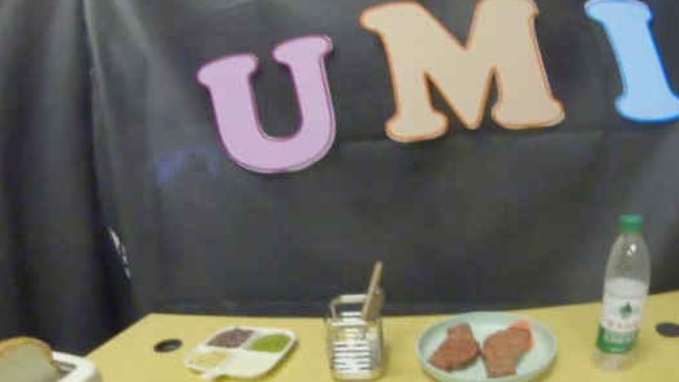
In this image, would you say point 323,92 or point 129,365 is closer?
point 129,365

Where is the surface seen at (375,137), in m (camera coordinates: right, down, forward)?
(0.075, -0.128, 0.871)

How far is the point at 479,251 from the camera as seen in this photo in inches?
32.89

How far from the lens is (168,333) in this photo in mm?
779

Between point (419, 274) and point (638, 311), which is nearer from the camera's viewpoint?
point (638, 311)

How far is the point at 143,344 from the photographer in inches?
28.40

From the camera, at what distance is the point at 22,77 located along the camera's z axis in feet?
2.599

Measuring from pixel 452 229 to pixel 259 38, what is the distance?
0.635 metres

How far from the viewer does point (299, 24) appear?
886 mm

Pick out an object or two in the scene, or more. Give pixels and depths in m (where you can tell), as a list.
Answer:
- pale plate (487,351): 0.546 m
- wire holder (354,342)
- water bottle (622,292)

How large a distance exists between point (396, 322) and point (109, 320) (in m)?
0.747

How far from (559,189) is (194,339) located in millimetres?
802

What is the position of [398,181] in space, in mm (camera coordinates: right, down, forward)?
(121, -25, 867)

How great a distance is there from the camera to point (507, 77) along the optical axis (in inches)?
31.16

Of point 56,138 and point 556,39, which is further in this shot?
point 56,138

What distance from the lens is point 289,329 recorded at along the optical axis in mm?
757

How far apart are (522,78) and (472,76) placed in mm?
103

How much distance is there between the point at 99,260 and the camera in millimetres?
949
